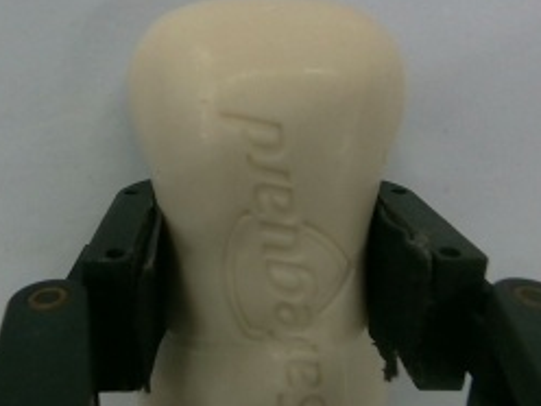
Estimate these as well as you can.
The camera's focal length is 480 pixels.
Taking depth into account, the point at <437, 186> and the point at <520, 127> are 2.5 cm apart.
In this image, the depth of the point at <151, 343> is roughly 7.9 cm.
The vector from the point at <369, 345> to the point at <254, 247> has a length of 3.2 cm.
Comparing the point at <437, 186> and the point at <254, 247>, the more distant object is the point at <437, 186>.
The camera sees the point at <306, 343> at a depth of 8.3 cm.
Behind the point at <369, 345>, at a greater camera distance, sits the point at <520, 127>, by 3.3 cm.
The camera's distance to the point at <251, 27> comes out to 8.0 cm.
